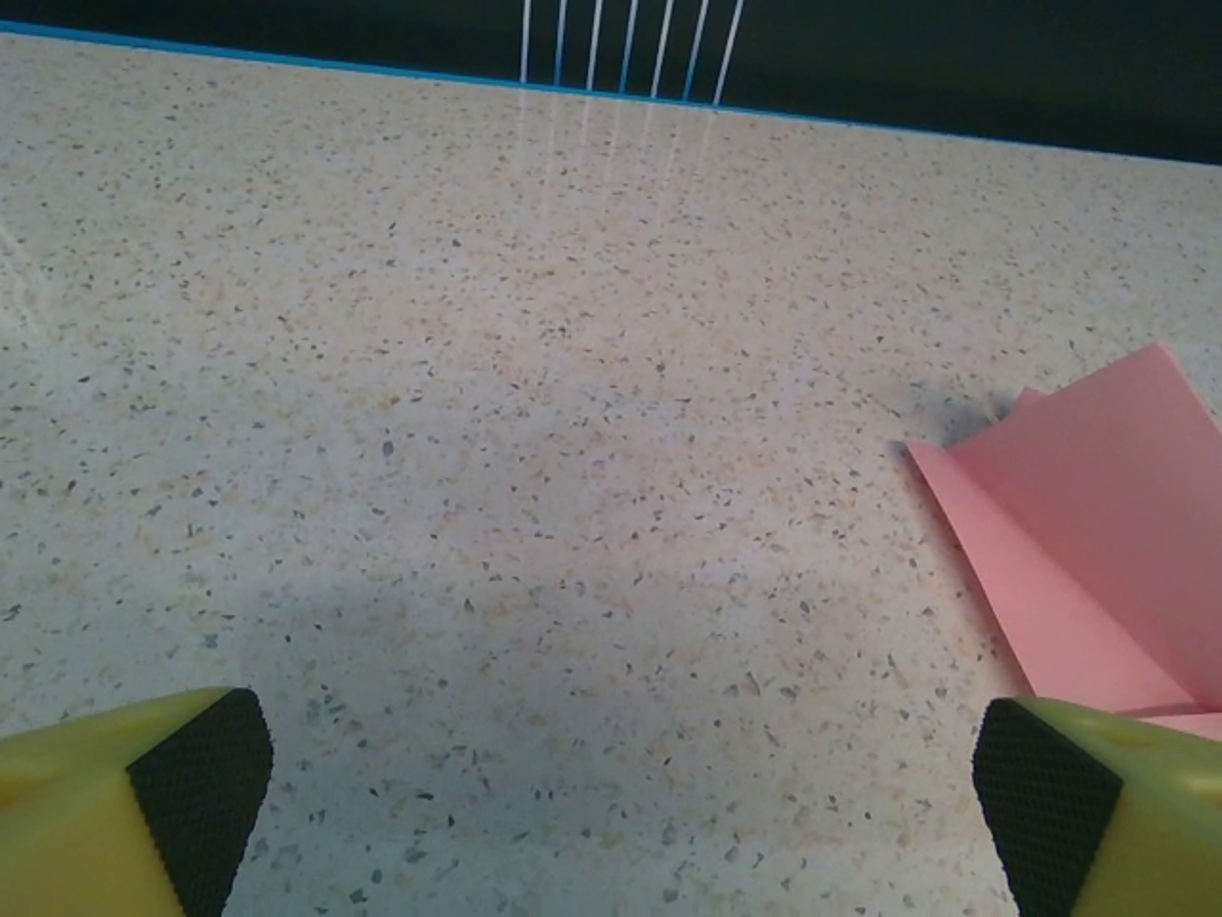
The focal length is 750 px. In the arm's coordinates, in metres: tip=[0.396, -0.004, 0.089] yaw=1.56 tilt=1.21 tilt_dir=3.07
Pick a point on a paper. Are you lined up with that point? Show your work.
Paper: pixel (1083, 505)
Going straight down, the gripper lands at: (561, 881)
Offset right in the image ~ 0.144 m
Offset up in the image ~ 0.099 m
Image right, in the arm's axes = (cos(yaw), sin(yaw)) = (cos(1.56), sin(1.56)) = (0.011, 1.000)
Image up, in the arm's axes = (-sin(yaw), cos(yaw)) = (-1.000, 0.011)
Move = offset right * image right + offset up * image up = 0.144 * (0.011, 1.000) + 0.099 * (-1.000, 0.011) = (-0.097, 0.145) m
Goal = tip + move = (0.396, -0.004) + (-0.097, 0.145) = (0.299, 0.141) m
Length of the move = sqrt((-0.097)**2 + 0.145**2) = 0.174 m
Lined up (within 0.02 m)? 0.174 >= 0.02, so no
